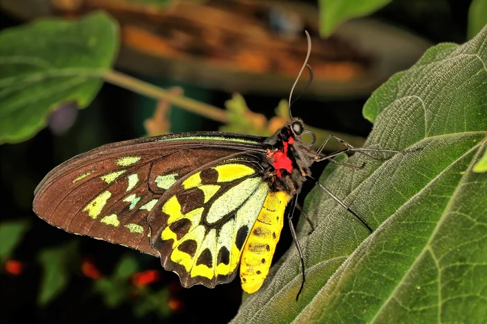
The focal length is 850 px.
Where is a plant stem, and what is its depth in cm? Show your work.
Location: (165, 95)
Endpoints: (103, 74), (227, 118)
Size in the image = sqrt((227 - 103)^2 + (118 - 74)^2) = 132 px
Real size ≈ 5.1 cm
Distance from the camera = focal length * real size / size in the image = 850 * 5.1 / 132 = 32.8 cm
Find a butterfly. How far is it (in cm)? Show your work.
Location: (192, 198)
Endpoints: (33, 206), (404, 151)
Size in the image = sqrt((404 - 33)^2 + (206 - 151)^2) = 375 px
Real size ≈ 11.4 cm
Distance from the camera = focal length * real size / size in the image = 850 * 11.4 / 375 = 25.8 cm
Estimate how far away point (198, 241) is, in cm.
26.5
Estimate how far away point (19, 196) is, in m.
0.449
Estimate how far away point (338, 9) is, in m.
0.281
